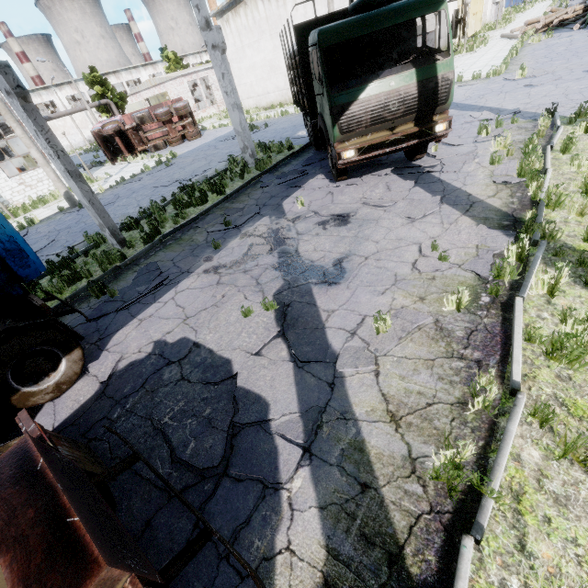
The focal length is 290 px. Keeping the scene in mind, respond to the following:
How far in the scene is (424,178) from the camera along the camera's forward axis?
26.1 ft

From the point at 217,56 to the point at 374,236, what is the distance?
1016 cm

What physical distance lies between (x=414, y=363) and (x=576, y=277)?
2.75 metres

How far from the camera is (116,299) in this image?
22.9 ft

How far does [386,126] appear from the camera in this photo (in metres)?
7.21

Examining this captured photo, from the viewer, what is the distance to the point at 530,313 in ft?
12.8

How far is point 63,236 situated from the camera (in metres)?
12.4

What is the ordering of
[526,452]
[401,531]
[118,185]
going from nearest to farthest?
[401,531], [526,452], [118,185]

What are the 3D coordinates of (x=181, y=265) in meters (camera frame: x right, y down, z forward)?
(-2.89, -0.72, 7.54)

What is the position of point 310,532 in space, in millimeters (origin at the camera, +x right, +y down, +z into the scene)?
(148, 2195, 2707)

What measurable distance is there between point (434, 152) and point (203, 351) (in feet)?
29.4

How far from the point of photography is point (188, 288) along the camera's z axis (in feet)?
21.6

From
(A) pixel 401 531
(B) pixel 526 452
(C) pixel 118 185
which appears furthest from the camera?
(C) pixel 118 185

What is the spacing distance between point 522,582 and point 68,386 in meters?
6.20

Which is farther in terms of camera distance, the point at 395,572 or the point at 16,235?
the point at 16,235

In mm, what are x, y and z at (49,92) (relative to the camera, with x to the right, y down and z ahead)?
(-42291, -34833, 50781)

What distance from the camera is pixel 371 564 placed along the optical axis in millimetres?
2443

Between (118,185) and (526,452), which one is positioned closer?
(526,452)

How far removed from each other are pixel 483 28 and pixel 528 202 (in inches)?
1772

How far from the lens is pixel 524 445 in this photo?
2.81 m

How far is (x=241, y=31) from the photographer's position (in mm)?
26359

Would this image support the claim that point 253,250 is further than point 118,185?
No

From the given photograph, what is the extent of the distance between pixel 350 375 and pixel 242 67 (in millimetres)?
34128
